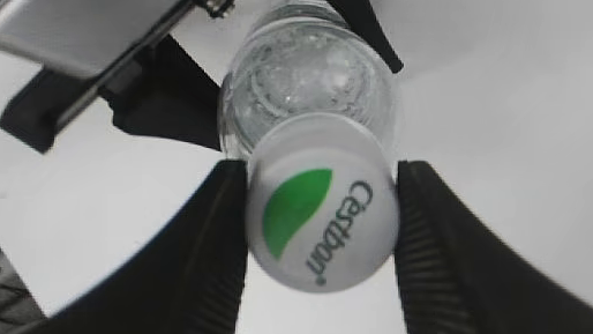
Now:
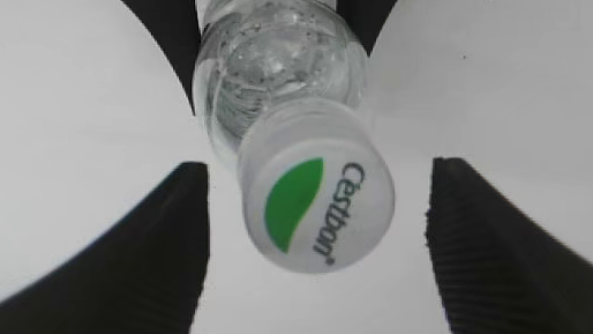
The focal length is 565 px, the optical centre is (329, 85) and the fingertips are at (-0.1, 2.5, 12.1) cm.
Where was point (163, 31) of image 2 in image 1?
[187, 129]
